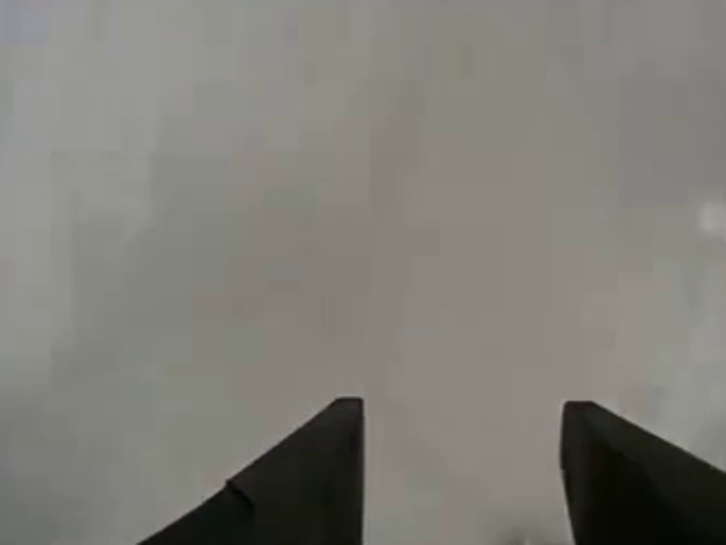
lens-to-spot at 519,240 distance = 27 cm
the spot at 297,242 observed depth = 25 cm
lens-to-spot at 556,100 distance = 26 cm
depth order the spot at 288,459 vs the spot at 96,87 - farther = the spot at 96,87
